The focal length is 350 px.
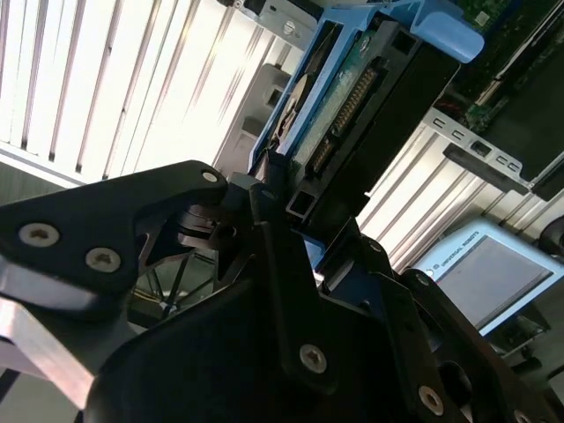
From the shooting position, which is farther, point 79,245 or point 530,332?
point 530,332

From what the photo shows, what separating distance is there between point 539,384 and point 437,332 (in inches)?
107.97

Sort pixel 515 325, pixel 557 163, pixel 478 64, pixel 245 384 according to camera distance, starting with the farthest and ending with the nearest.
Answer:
pixel 515 325 → pixel 478 64 → pixel 557 163 → pixel 245 384

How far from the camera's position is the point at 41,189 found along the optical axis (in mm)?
1518

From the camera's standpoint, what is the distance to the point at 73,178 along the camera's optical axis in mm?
539

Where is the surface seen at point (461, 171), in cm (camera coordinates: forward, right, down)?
(52.3, 27.2, -5.8)

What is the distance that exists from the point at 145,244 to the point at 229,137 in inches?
16.46

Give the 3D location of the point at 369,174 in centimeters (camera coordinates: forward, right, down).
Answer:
(12.2, 3.1, -1.2)

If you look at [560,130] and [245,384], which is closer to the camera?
[245,384]

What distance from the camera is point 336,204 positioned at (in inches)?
5.01

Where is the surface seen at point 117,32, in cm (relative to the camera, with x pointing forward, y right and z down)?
(42.8, -20.1, -22.0)

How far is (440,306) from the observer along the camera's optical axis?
108 mm

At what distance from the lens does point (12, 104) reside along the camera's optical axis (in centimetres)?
47.7

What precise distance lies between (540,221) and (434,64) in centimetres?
60.4

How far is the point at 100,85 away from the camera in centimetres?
46.3

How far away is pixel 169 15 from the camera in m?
0.417

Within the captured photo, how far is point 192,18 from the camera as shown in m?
0.419

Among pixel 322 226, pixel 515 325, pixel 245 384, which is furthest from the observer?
pixel 515 325

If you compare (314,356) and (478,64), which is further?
(478,64)

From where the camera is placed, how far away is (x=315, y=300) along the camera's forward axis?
79 millimetres

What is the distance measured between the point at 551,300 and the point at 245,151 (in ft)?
6.999

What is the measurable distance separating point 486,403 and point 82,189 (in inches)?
4.28
